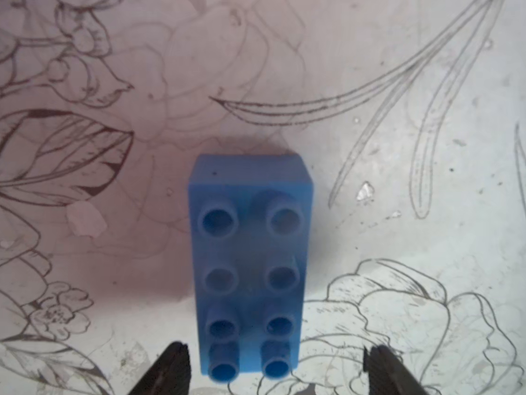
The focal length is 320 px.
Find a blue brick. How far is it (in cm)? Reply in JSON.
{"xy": [247, 194], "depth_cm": 7.8}
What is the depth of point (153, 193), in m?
0.098
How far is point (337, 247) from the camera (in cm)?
11.2
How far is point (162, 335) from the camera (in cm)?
12.0
